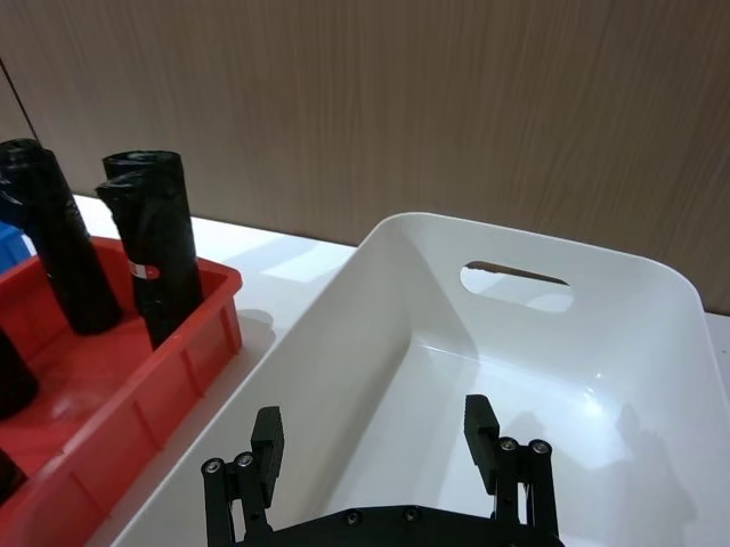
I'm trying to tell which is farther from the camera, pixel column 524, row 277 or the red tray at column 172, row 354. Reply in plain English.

I'd go with pixel column 524, row 277.

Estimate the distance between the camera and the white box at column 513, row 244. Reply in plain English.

The depth is 12.1 inches.

